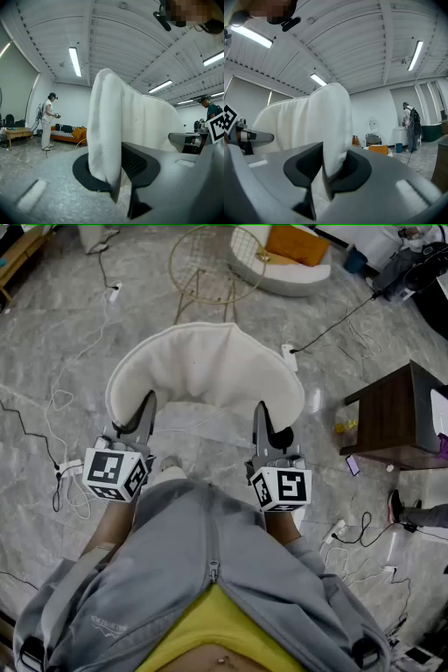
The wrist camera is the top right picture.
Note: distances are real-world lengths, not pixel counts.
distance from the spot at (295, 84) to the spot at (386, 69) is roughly 3.54 metres
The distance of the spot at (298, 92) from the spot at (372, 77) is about 3.43 metres.
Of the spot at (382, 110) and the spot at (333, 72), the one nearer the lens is the spot at (333, 72).
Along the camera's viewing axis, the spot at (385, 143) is 2.30 metres out.
